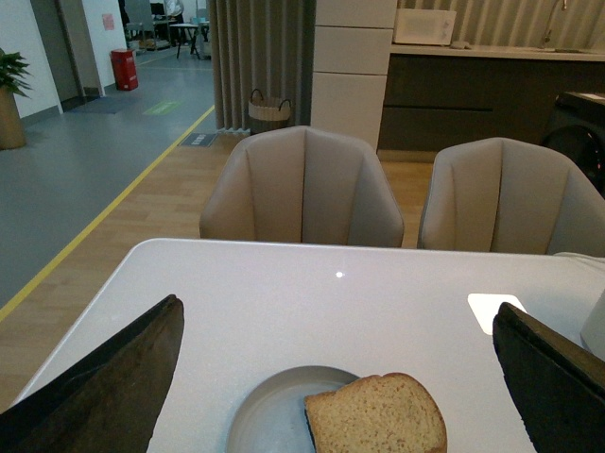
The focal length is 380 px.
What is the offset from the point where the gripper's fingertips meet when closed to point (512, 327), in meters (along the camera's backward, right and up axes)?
(0.011, 0.042, -0.002)

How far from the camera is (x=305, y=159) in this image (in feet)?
3.062

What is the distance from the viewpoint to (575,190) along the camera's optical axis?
882 mm

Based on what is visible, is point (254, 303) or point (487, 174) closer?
point (254, 303)

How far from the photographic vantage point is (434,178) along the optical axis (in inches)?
35.63

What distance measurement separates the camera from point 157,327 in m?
0.084

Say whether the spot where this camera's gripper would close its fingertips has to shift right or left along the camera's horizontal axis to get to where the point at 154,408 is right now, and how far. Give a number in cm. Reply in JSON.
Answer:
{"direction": "left", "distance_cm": 4.3}

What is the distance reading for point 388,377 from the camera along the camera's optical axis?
444 mm

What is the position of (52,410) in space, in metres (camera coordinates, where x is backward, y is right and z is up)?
(-0.061, -0.041, -0.029)

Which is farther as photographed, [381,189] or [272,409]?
[381,189]

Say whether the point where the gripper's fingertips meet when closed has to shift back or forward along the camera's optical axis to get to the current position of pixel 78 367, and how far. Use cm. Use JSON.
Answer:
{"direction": "back", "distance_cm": 3.1}

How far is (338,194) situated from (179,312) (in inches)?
33.33

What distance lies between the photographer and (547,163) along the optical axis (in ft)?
2.974

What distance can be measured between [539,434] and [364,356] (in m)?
0.478

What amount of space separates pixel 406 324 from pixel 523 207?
21.24 inches

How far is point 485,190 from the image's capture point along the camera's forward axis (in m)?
0.923

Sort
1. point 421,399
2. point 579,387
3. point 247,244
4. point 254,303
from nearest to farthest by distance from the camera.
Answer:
point 579,387, point 421,399, point 254,303, point 247,244

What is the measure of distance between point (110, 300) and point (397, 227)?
1.975 ft

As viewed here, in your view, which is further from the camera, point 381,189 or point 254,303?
point 381,189

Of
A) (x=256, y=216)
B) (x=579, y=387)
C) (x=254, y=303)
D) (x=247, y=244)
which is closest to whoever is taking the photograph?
(x=579, y=387)

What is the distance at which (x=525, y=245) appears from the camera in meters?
0.946

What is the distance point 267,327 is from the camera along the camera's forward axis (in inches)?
23.25

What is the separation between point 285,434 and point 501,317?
1.302ft

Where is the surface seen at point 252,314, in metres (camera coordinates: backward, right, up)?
(-0.618, -0.081, -0.136)

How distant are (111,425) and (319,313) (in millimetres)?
564

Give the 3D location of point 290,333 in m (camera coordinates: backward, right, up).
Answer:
(-0.579, -0.017, -0.156)

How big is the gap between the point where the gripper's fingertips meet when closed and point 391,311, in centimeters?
55.9
